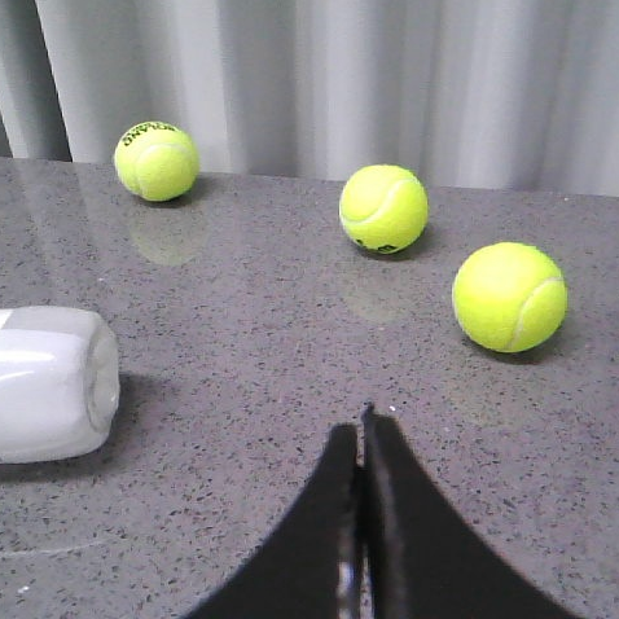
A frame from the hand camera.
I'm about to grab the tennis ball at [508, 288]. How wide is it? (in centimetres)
6.5cm.
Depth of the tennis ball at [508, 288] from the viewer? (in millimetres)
360mm.
